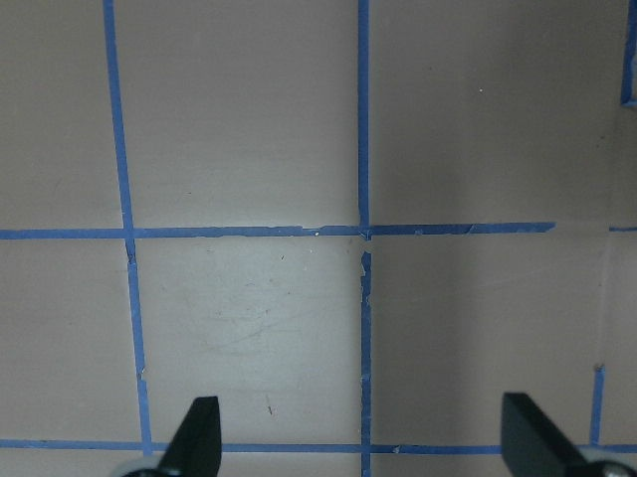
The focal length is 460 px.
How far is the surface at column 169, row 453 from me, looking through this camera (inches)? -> Around 4.5 inches.
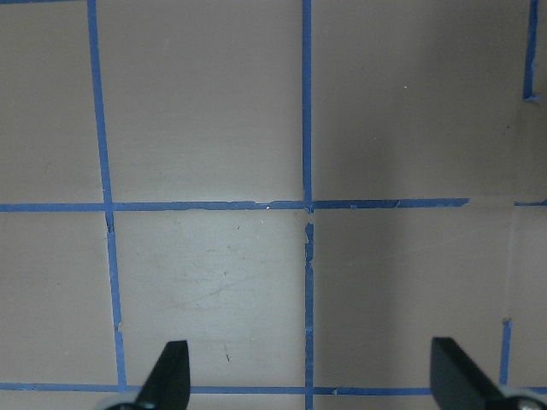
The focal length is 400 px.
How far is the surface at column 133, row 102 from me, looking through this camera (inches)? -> Around 17.9 inches.
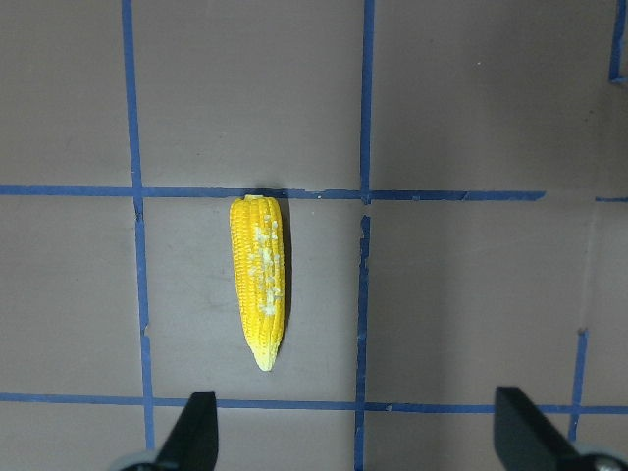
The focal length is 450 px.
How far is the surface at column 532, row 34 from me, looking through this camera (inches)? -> Around 17.5 inches.
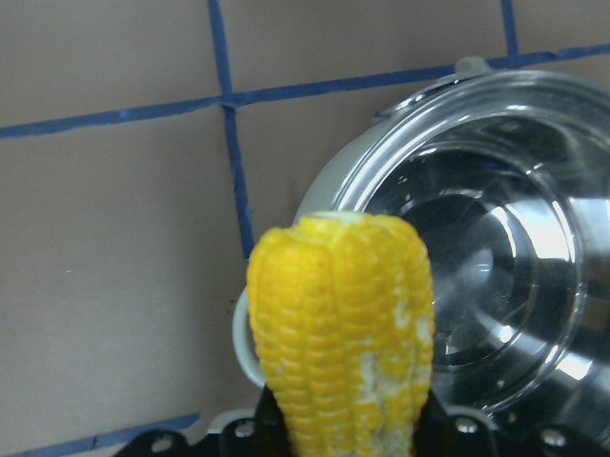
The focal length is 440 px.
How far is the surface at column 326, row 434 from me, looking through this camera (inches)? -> Around 4.8 inches.
